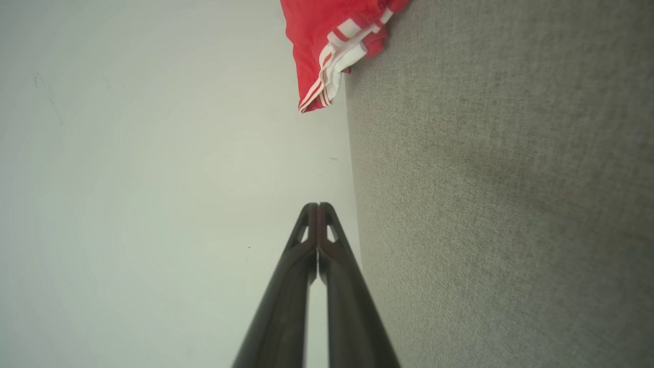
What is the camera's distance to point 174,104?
1.260 ft
